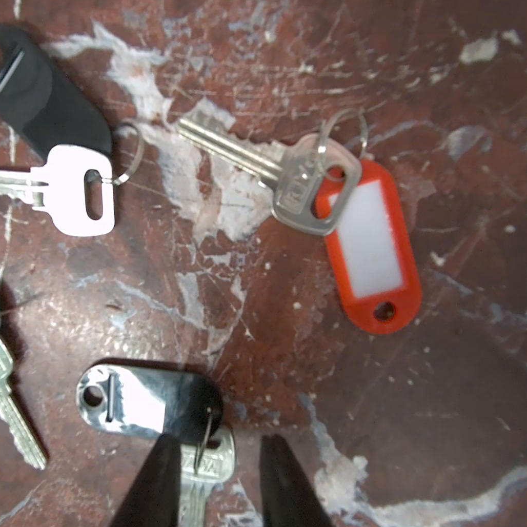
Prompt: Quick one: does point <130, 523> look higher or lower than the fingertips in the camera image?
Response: Point <130, 523> is lower in the camera image.

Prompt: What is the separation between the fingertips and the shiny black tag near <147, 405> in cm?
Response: Something like 3.0 cm.

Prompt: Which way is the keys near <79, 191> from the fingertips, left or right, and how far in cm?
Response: Looks like 4.3 cm to the left.

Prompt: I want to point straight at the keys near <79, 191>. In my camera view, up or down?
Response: Direction: up.

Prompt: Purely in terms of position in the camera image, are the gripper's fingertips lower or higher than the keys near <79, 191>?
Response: In the camera image, the gripper's fingertips appear lower than the keys near <79, 191>.

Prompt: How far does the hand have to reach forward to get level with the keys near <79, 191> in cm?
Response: 3.8 cm more.

